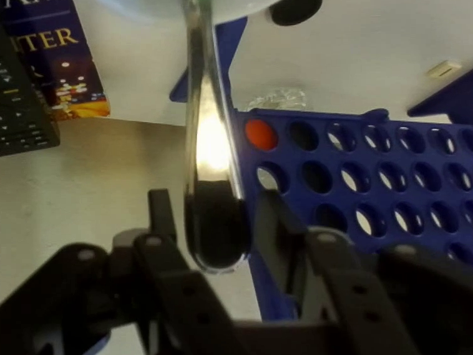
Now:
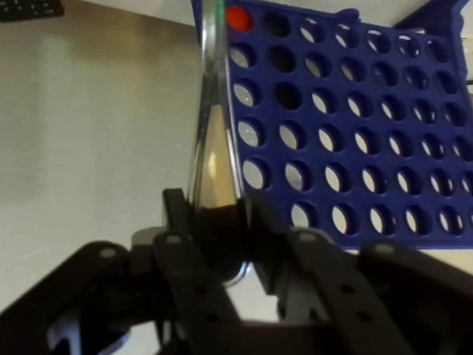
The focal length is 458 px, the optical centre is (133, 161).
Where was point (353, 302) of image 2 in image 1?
on the gripper
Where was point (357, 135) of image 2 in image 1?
hidden
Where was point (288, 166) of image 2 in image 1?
hidden
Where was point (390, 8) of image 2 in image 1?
[406, 94]
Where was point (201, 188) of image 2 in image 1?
moved
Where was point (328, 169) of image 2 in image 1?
hidden
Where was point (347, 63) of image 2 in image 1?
[382, 167]
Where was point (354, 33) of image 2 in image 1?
[383, 132]
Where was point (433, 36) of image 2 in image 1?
[464, 125]
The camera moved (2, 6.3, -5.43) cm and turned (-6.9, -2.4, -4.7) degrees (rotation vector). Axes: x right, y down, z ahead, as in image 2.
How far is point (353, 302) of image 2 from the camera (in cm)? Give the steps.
Same point in image 1: it moves with the camera, so can't triangulate
Depth by eye ≈ 9.2 cm
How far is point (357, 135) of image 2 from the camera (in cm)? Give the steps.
Same point in image 1: hidden, so can't triangulate
Depth by eye ≈ 37.0 cm
